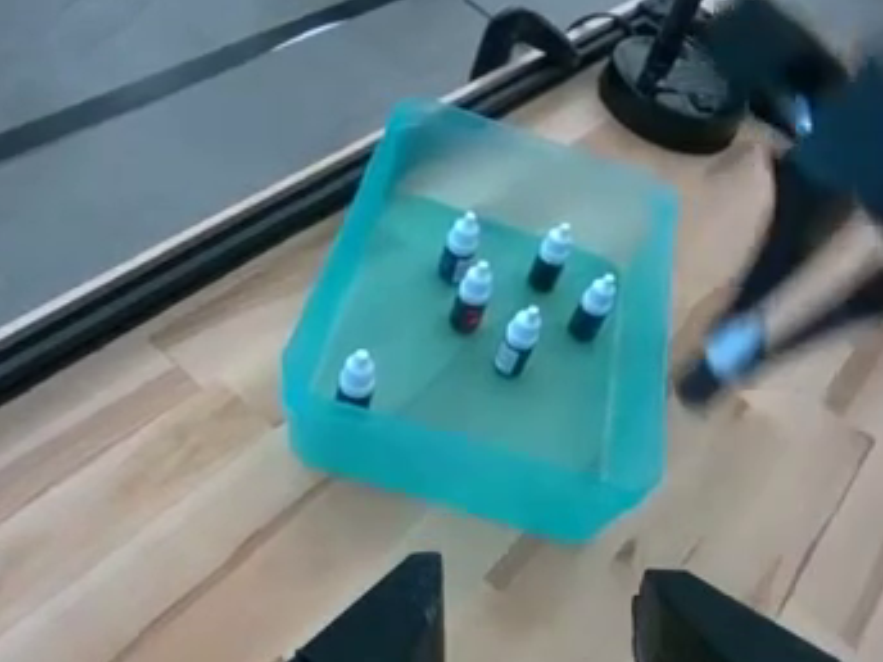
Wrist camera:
**Question:** To help someone find the white-capped bottle @ [522, 337], should I tell them to look left of the white bottle cap @ [355, 381] in the image?
**Answer:** no

**Question:** Which side of the white bottle cap @ [355, 381] needs a block so the white-capped bottle @ [522, 337] can't slide sideways into it, left or right, from the camera's view?
**Answer:** right

